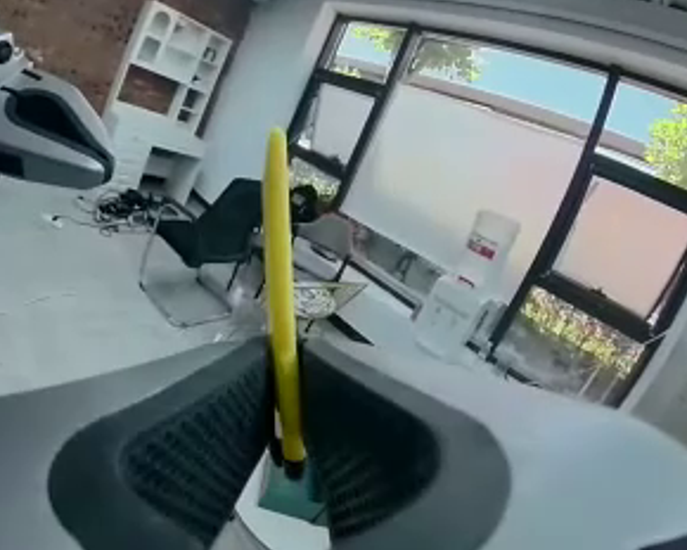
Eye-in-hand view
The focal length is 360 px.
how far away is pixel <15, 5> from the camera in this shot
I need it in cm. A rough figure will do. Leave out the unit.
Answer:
203
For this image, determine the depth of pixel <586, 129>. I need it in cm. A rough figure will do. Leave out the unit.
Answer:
265
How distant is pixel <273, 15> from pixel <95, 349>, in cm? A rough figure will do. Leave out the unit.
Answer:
461
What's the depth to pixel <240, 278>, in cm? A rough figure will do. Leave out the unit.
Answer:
349
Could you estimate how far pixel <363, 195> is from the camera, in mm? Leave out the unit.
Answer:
3909
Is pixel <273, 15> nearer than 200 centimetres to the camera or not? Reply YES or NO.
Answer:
NO.
